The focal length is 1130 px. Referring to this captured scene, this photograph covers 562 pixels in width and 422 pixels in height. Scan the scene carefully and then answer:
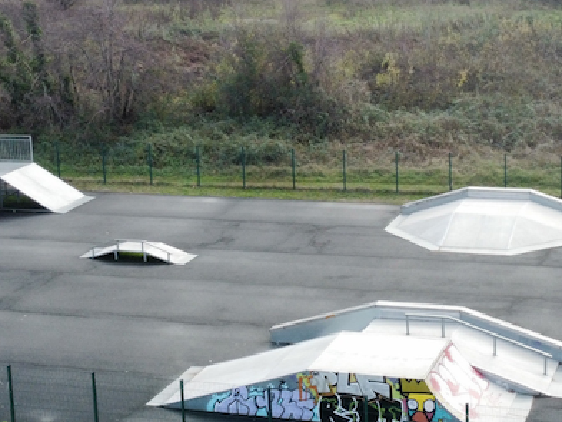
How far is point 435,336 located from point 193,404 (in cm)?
489

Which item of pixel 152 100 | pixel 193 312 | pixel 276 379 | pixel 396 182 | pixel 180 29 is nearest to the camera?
pixel 276 379

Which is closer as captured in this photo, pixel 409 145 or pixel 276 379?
pixel 276 379

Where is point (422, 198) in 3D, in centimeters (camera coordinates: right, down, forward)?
(459, -43, 3647)

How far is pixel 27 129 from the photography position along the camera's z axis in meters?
45.1

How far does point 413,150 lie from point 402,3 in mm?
23363

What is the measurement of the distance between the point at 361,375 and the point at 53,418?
576 centimetres

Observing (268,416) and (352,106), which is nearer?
(268,416)

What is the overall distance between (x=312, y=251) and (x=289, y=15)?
20035 millimetres

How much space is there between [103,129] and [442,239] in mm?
18665

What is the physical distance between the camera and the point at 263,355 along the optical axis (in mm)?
22581

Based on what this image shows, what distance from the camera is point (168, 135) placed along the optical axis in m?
44.2

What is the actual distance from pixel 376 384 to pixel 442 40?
34.7m

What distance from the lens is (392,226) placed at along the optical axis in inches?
1298

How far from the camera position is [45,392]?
22177 millimetres

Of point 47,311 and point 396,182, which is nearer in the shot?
point 47,311

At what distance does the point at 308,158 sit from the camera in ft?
138

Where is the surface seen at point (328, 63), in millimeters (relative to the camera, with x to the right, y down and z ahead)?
(1951, -6057, 46176)

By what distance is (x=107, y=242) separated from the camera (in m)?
32.4

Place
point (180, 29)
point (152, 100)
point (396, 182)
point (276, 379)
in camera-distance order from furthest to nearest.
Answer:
point (180, 29)
point (152, 100)
point (396, 182)
point (276, 379)

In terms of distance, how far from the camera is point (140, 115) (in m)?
46.0

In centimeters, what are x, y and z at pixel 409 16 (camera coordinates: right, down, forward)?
(671, -1013, 5826)

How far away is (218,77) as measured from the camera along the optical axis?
46.9m
